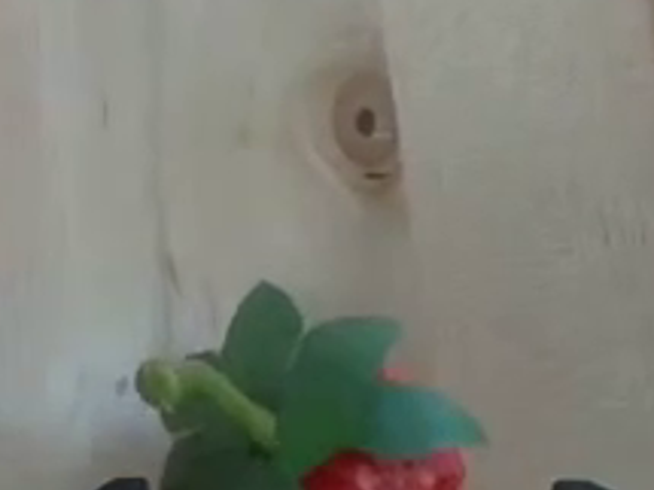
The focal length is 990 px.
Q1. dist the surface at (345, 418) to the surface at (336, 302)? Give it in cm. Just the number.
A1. 2.9

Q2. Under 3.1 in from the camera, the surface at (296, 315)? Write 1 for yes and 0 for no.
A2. 0

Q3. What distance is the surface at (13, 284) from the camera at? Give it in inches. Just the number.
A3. 4.8

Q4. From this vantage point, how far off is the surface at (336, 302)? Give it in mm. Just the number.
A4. 122

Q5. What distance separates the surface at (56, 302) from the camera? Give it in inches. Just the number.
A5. 4.8

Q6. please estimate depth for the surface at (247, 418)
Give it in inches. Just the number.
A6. 3.8

